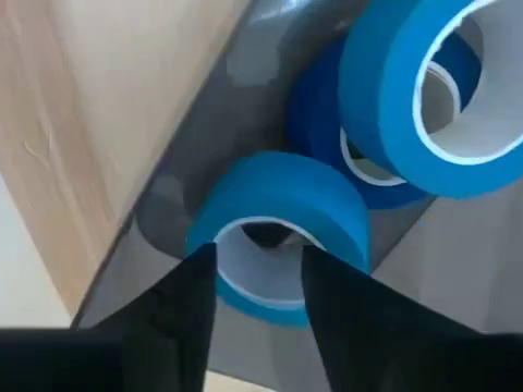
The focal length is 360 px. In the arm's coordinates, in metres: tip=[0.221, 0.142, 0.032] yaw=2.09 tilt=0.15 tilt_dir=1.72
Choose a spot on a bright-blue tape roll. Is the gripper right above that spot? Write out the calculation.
Bright-blue tape roll: at (278, 188)
Where the gripper would land: (237, 199)
Error right in the picture: about 0.005 m
Error up in the picture: about 0.020 m
Picture right, in the arm's axes = (cos(yaw), sin(yaw)) = (cos(2.09), sin(2.09)) = (-0.496, 0.868)
Picture up, in the arm's axes = (-sin(yaw), cos(yaw)) = (-0.868, -0.496)
Move = error right * picture right + error up * picture up = 0.005 * (-0.496, 0.868) + 0.020 * (-0.868, -0.496) = (-0.020, -0.006) m
Goal = tip + move = (0.221, 0.142) + (-0.020, -0.006) = (0.201, 0.136) m
Distance to move = sqrt((-0.020)^2 + (-0.006)^2) = 0.021 m
Lined up (within 0.02 m)? 0.021 >= 0.02, so no
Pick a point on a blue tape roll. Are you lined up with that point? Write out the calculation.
Blue tape roll: at (315, 135)
Where the gripper would land: (237, 199)
Error right in the picture: about 0.023 m
Error up in the picture: about 0.032 m
Picture right, in the arm's axes = (cos(yaw), sin(yaw)) = (cos(2.09), sin(2.09)) = (-0.496, 0.868)
Picture up, in the arm's axes = (-sin(yaw), cos(yaw)) = (-0.868, -0.496)
Move = error right * picture right + error up * picture up = 0.023 * (-0.496, 0.868) + 0.032 * (-0.868, -0.496) = (-0.039, 0.004) m
Goal = tip + move = (0.221, 0.142) + (-0.039, 0.004) = (0.182, 0.146) m
Distance to move = sqrt((-0.039)^2 + 0.004^2) = 0.039 m
Lined up (within 0.02 m)? 0.039 >= 0.02, so no
